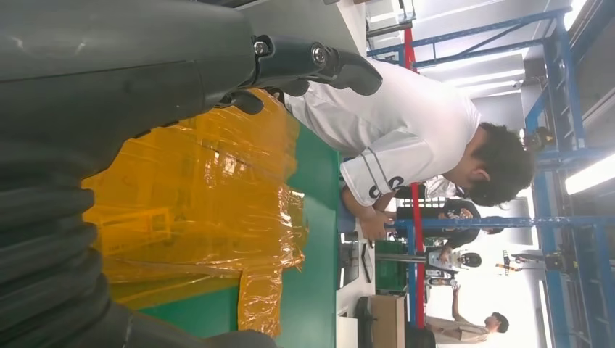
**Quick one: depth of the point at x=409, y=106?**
80.6 cm

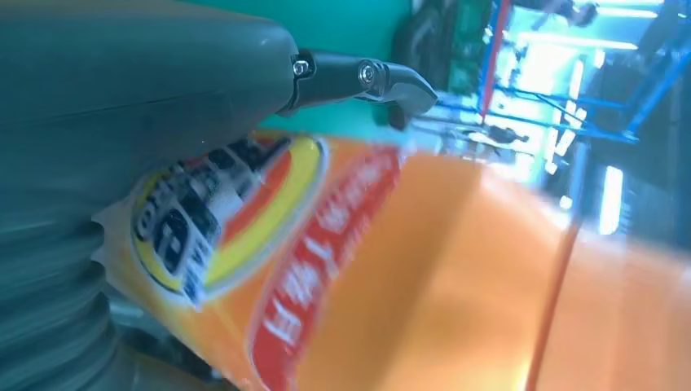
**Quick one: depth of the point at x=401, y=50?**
69.0 cm

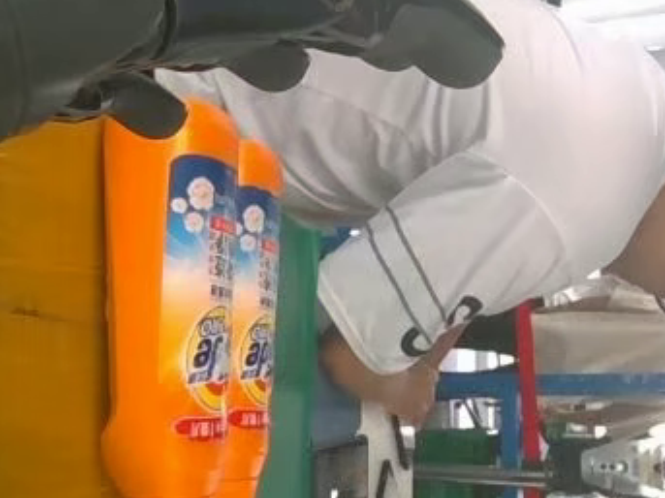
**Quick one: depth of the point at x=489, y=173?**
75.7 cm

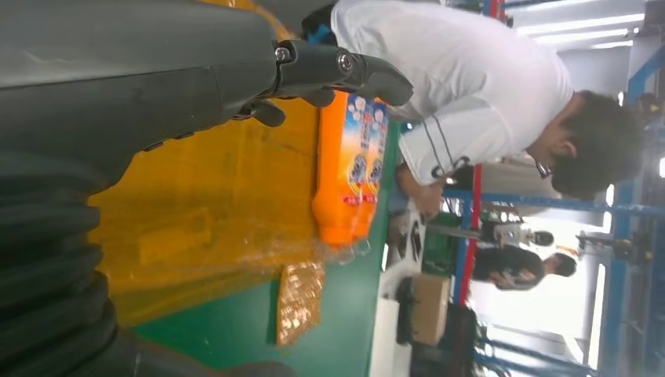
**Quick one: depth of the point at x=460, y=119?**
70.5 cm

